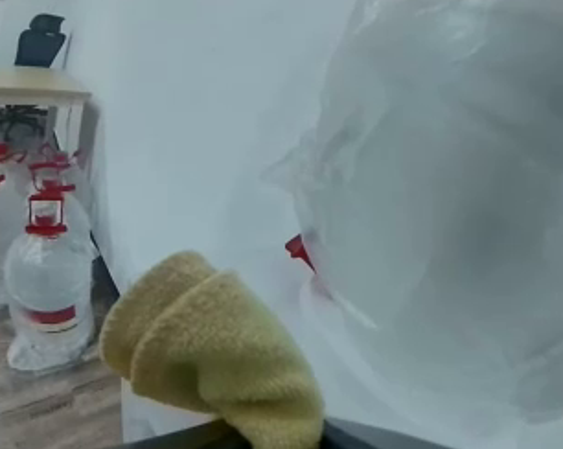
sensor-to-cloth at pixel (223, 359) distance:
0.078 m
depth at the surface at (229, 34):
0.533 m
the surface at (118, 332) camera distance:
0.082 m
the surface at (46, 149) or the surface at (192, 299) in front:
the surface at (192, 299)
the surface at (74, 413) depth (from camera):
0.605 m
